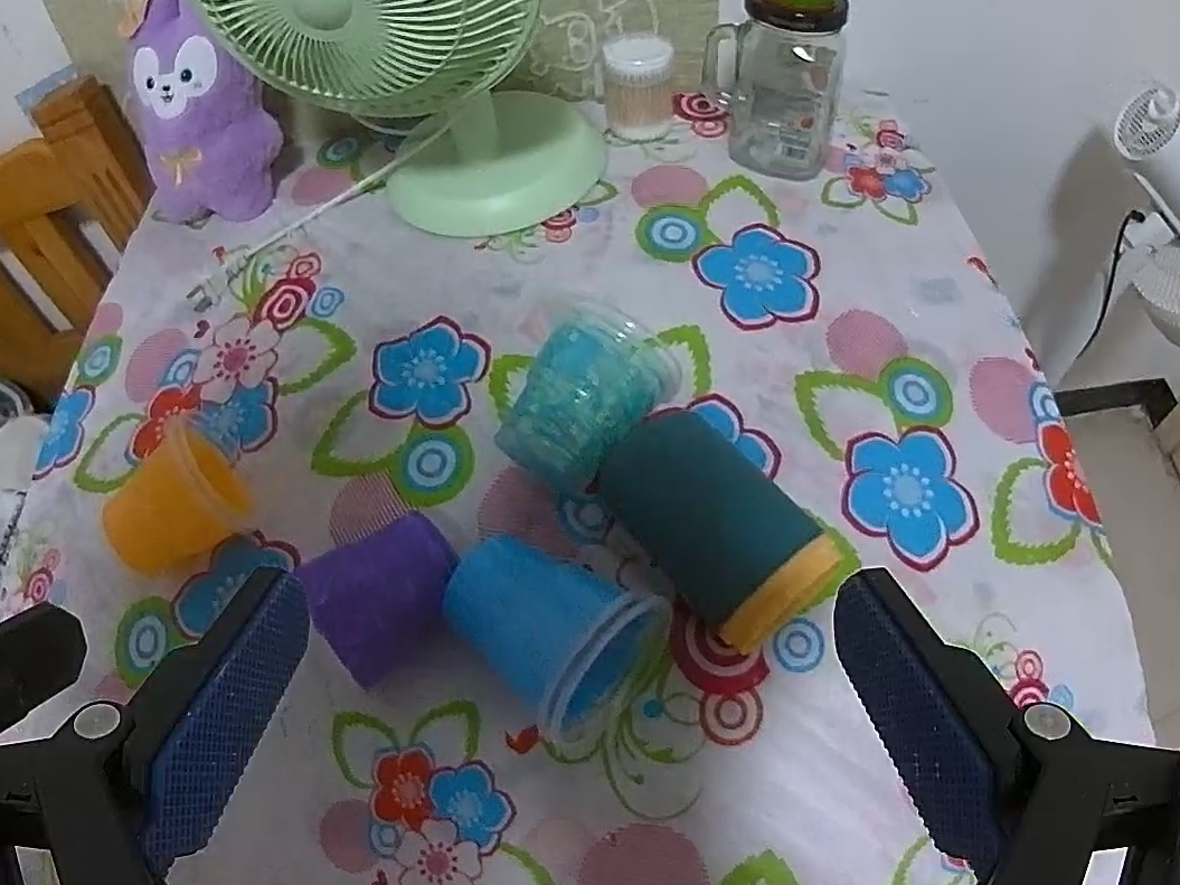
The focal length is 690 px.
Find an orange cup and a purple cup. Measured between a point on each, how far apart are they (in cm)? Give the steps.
Orange cup: at (186, 496), depth ≈ 31.8 cm
Purple cup: at (373, 591), depth ≈ 27.7 cm
Gap across the image ≈ 12.1 cm
Depth gap = 31.8 − 27.7 = 4.1 cm
Total distance = √(gap across the image² + depth gap²) = √(12.1² + 4.1²) = 12.8 cm
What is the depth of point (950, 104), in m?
0.578
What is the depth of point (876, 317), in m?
0.407
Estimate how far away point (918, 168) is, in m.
0.491
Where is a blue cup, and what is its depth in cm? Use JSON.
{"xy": [559, 632], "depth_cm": 25.2}
